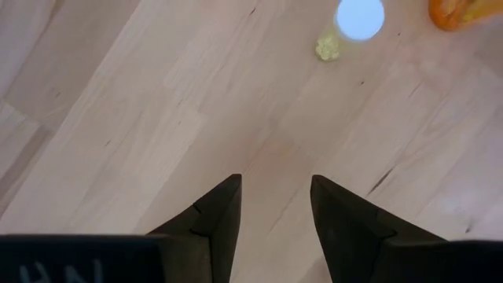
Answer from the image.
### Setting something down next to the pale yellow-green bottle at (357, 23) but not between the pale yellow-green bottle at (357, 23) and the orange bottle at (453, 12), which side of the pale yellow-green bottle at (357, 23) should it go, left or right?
Left

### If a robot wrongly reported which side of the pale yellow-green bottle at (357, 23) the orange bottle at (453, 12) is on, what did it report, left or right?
Left

